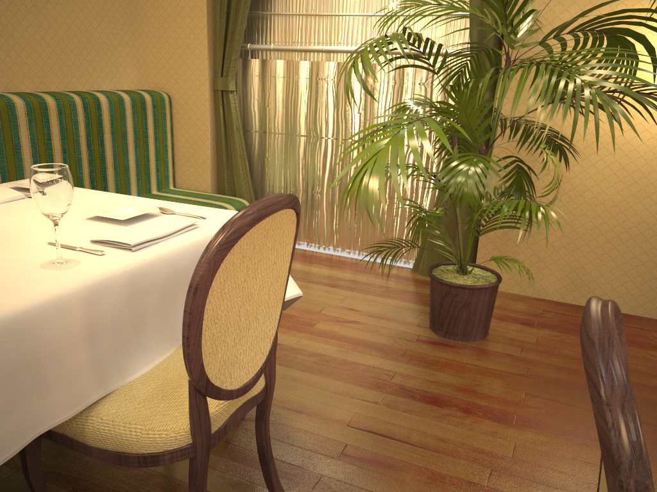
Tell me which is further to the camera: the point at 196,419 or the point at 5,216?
the point at 5,216

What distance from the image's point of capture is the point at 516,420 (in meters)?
2.10

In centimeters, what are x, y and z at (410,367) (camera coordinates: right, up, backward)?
(35, -52, -244)

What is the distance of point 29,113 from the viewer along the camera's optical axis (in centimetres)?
293

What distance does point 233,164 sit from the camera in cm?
390

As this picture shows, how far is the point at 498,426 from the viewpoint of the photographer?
81.0 inches

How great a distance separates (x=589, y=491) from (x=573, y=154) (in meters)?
1.83

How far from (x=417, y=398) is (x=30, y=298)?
1.51m

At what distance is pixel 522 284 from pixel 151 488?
235 cm

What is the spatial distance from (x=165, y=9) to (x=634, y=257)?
325cm

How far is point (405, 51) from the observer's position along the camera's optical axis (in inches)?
133

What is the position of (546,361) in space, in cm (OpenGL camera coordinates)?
(98, -52, -254)

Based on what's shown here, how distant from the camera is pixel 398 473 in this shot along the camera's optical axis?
5.89 feet

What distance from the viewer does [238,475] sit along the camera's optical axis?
176cm

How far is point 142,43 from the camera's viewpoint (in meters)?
3.83

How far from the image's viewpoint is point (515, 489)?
175cm

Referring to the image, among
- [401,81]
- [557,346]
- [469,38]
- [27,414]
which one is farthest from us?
[401,81]

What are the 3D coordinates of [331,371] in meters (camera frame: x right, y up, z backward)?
(0.01, -0.53, -2.38)

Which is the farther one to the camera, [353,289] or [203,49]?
[203,49]

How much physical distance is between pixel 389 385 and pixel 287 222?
1.22 meters

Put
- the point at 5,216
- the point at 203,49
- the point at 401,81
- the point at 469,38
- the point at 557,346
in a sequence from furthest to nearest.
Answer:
the point at 203,49 > the point at 401,81 > the point at 469,38 > the point at 557,346 > the point at 5,216

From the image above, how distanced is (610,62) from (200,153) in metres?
2.61

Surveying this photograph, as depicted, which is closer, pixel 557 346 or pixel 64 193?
pixel 64 193
